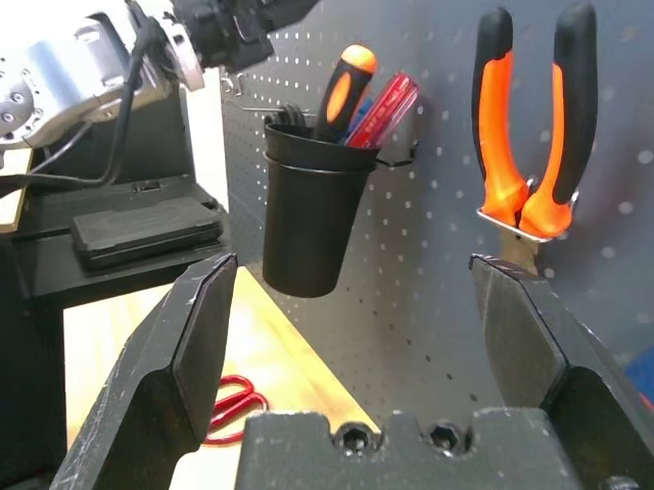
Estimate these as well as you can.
<question>Checking: how far is the black cup at <310, 207> from my camera right now?</question>
<answer>28 cm</answer>
<question>Checking: how far is the point at <174, 195> from my camera right now?</question>
<answer>135 cm</answer>
<question>Checking: how far is the point at <337, 79> from my camera right now?</question>
<answer>25 cm</answer>
<question>Checking: how far is the point at <244, 95> from my camera right now?</question>
<answer>58 cm</answer>
<question>Checking: how far is the point at <233, 472> from my camera right now?</question>
<answer>39 cm</answer>
<question>Checking: how far is the point at <637, 461> from my camera right now?</question>
<answer>6 cm</answer>
<question>Camera-to-point at <605, 218> range?</question>
<answer>20 cm</answer>
